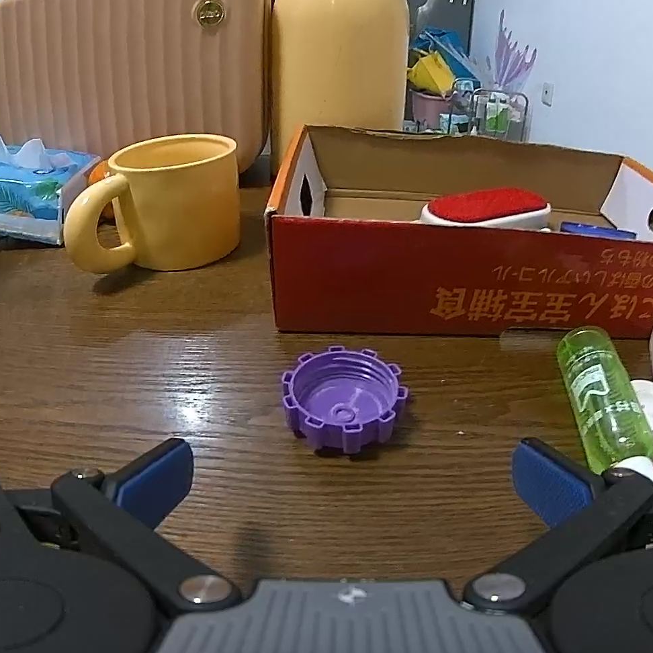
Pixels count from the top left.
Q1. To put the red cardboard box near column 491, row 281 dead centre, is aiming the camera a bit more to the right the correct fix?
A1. Yes.

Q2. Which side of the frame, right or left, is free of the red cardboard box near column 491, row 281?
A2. Left.

